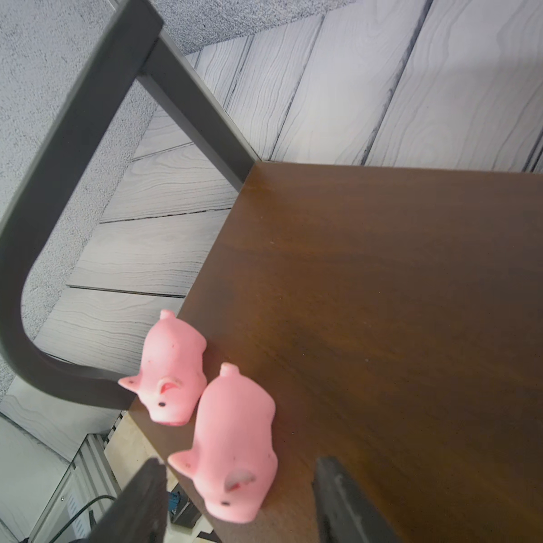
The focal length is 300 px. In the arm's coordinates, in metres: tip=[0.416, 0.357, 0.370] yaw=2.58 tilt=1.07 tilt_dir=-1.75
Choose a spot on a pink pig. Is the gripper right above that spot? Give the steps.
Pink pig: at (231, 460)
Going straight down, the gripper lands at: (296, 460)
Error right in the image ≈ -0.013 m
Error up in the image ≈ 0.000 m
Image right, in the arm's axes = (cos(yaw), sin(yaw)) = (cos(2.58), sin(2.58)) = (-0.846, 0.533)
Image up, in the arm's axes = (-sin(yaw), cos(yaw)) = (-0.533, -0.846)
Move = error right · image right + error up · image up = -0.013 · (-0.846, 0.533) + 0.000 · (-0.533, -0.846) = (0.011, -0.007) m
New position = tip + move = (0.416, 0.357) + (0.011, -0.007) = (0.427, 0.350) m
Length of the move = √(0.011² + (-0.007)²) = 0.013 m
Lined up (within 0.02 m)? 0.013 < 0.02, so yes
